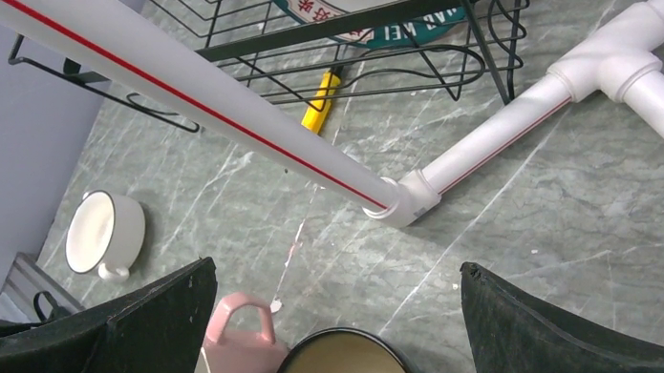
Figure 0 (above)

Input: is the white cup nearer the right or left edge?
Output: Left.
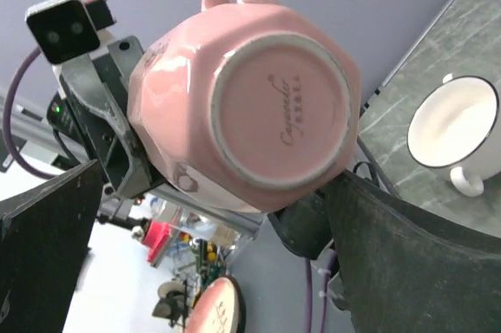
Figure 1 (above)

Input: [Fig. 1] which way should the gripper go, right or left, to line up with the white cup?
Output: Right.
